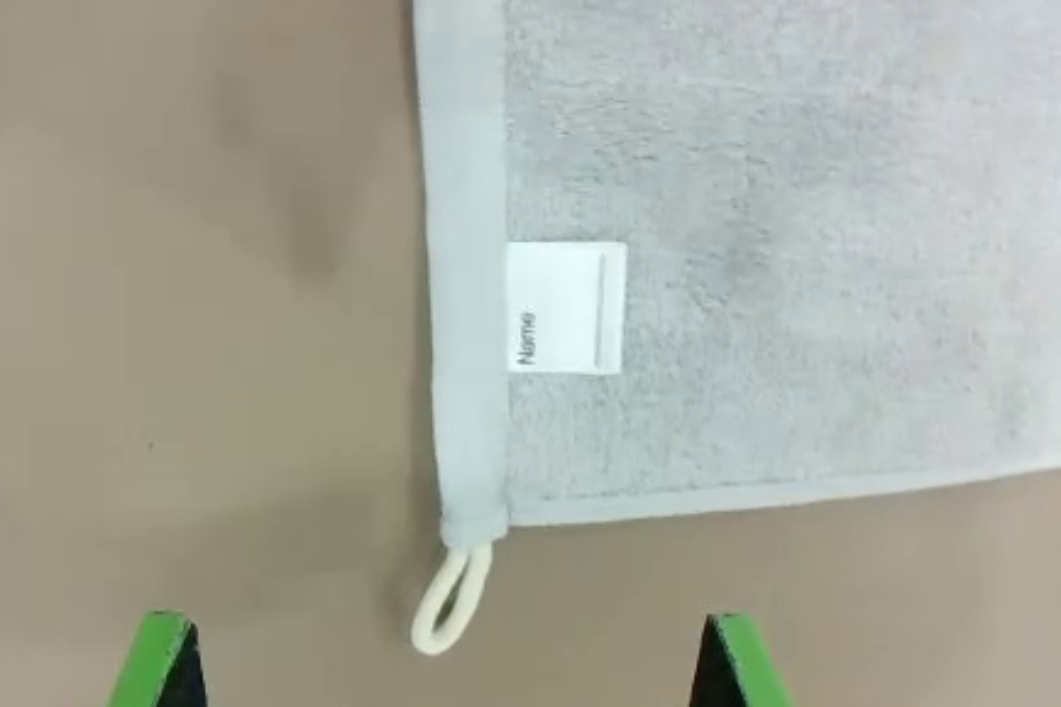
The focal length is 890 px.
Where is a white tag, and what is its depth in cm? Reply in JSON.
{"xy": [561, 285], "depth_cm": 19.5}
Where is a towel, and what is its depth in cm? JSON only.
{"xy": [849, 59], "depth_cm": 17.7}
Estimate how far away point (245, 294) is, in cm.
19.0
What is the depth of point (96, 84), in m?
0.169
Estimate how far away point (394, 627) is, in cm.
23.1
